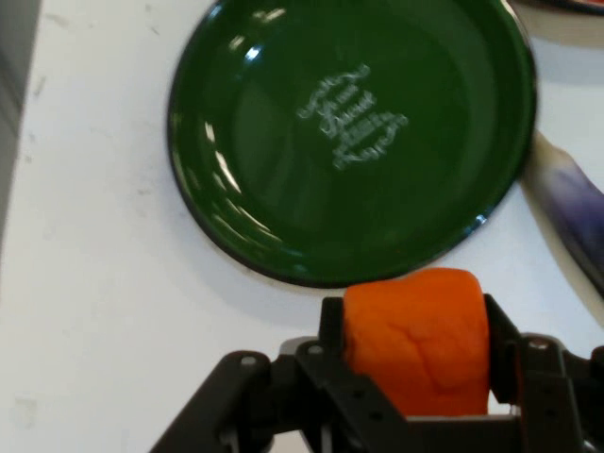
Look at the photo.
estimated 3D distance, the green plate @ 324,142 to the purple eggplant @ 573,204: 151 mm
